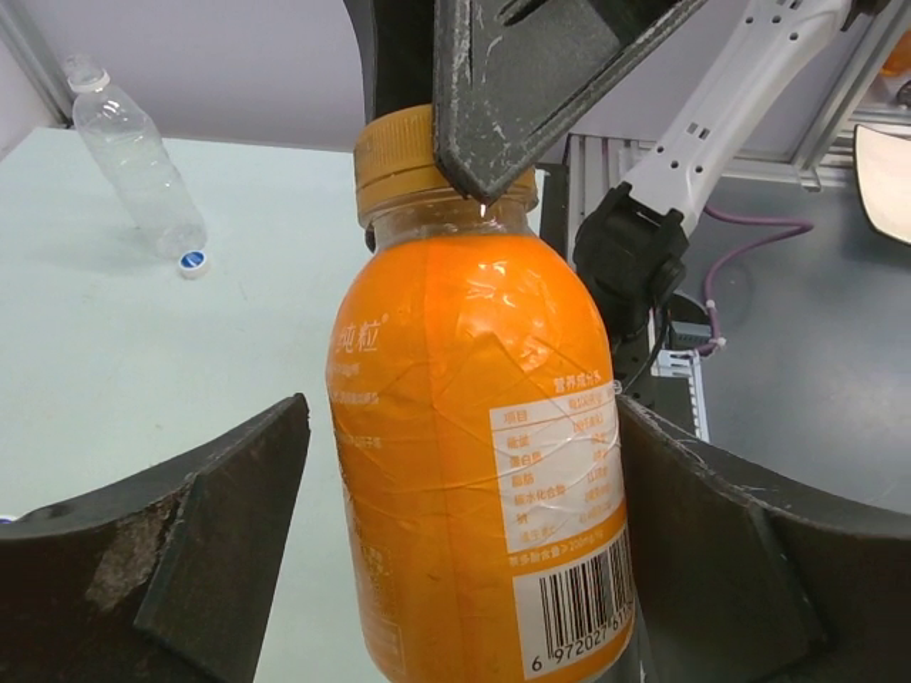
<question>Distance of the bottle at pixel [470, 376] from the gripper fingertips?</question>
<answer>55 millimetres</answer>
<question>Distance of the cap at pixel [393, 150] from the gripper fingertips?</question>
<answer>71 millimetres</answer>
